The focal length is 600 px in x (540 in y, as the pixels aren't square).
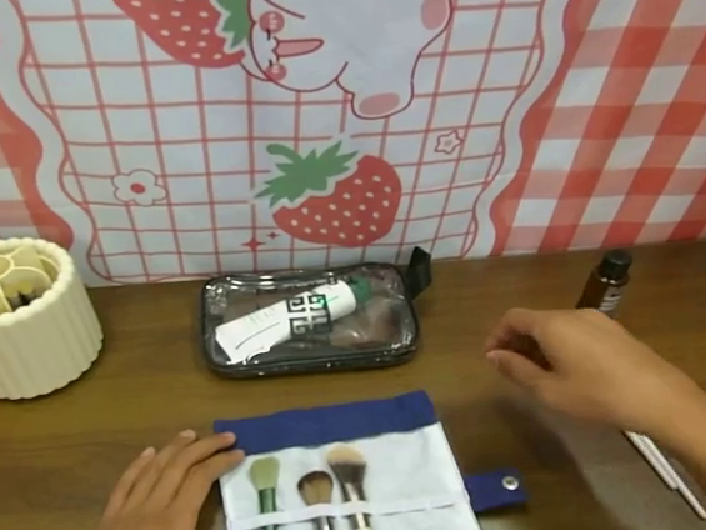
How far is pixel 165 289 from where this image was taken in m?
0.642

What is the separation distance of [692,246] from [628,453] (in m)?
0.355

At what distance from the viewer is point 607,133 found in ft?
2.055

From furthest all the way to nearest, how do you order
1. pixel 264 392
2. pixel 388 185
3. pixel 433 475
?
pixel 388 185, pixel 264 392, pixel 433 475

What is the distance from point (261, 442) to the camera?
19.60 inches

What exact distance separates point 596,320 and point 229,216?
0.347m

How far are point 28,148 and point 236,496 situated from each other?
0.367 meters

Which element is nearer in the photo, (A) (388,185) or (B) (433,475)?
(B) (433,475)

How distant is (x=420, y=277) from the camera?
1.982 feet

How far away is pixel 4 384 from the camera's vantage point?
0.496 m

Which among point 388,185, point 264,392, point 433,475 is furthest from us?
point 388,185

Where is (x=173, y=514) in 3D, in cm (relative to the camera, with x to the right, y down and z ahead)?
(-12.5, 19.2, 40.0)

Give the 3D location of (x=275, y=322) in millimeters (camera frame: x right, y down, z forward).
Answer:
(-76, 62, 572)

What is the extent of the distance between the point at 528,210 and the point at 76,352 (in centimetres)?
49.8

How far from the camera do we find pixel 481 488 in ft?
1.528

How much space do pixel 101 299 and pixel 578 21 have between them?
1.770 ft

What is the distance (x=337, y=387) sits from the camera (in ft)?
1.770

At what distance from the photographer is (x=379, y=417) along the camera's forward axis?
0.517 m

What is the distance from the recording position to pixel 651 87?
0.599 meters

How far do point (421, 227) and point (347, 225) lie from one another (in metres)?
0.082

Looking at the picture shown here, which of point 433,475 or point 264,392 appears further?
point 264,392

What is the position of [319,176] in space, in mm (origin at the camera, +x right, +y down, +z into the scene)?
(-33, -93, 573)
